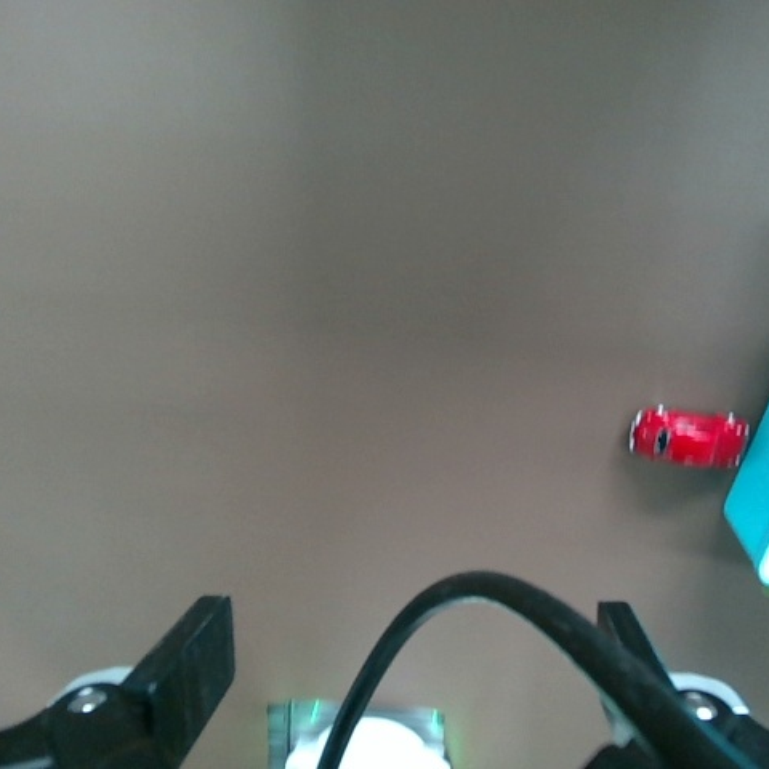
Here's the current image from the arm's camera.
- To look directly at the toy, should a person facing the camera head-on turn right or left?
- left
- Is the gripper's left side, from the camera's view, the side facing the toy?
- no
